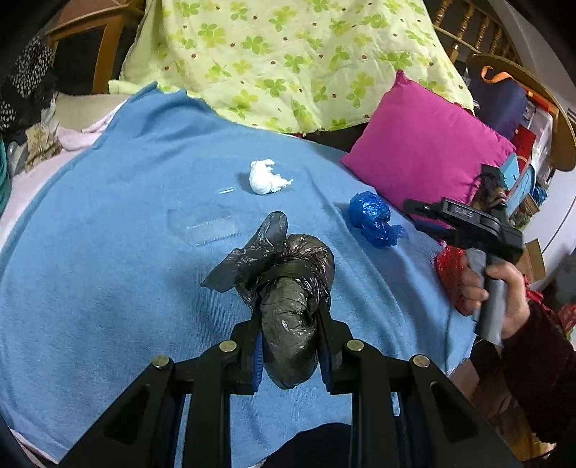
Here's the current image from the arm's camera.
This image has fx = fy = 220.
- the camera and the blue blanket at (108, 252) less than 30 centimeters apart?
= yes
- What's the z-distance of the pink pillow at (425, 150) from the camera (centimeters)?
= 42.4
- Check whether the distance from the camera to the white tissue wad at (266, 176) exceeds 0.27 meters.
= yes
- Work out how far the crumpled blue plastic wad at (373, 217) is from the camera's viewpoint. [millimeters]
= 339
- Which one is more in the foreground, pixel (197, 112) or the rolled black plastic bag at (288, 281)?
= rolled black plastic bag at (288, 281)
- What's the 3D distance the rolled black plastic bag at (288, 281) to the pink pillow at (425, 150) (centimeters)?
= 52.4
